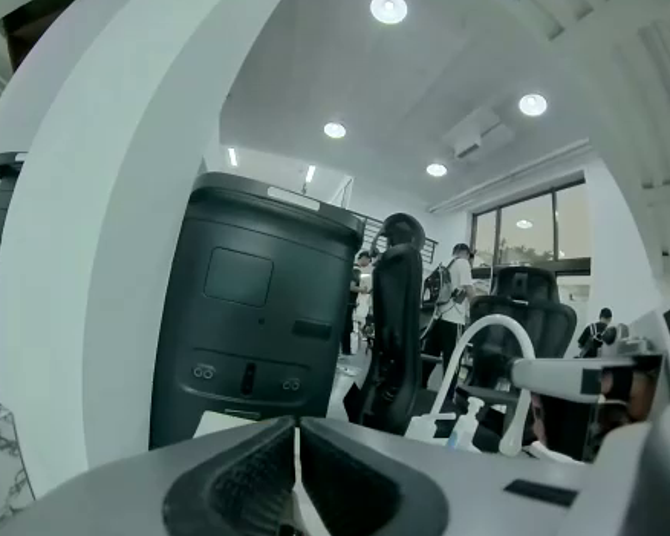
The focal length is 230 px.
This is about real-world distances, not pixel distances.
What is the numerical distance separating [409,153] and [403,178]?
84.6cm

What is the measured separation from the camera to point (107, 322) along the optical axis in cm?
21.6

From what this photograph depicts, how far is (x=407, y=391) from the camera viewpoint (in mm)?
662

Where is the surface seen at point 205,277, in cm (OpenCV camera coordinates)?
(-30.7, 1.8, 49.7)

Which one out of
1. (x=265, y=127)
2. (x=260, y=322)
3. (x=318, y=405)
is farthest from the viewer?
(x=265, y=127)

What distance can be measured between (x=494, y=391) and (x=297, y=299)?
0.678 m

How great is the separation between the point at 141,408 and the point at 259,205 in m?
0.534

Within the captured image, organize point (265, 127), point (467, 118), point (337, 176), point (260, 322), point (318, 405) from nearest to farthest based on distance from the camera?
point (260, 322) → point (318, 405) → point (467, 118) → point (265, 127) → point (337, 176)

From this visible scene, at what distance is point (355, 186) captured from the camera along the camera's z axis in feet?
21.806

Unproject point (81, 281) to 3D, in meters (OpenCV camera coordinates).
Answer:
(-0.291, 0.005, 0.174)

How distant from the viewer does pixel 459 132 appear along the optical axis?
4852 millimetres

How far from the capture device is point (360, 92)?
14.419 ft

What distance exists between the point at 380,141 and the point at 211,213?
600.0cm

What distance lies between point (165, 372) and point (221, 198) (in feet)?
1.506

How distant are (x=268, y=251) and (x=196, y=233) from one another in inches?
7.35

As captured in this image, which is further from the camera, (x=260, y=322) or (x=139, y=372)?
(x=260, y=322)

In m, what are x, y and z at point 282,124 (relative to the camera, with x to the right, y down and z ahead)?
(-1.174, -3.539, 5.190)

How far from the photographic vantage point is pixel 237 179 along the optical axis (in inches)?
19.33

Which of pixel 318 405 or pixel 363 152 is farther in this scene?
pixel 363 152

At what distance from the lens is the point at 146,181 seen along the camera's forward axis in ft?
0.863

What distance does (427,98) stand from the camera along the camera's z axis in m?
4.313

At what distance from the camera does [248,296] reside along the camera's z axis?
531 mm

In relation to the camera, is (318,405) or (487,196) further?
(487,196)
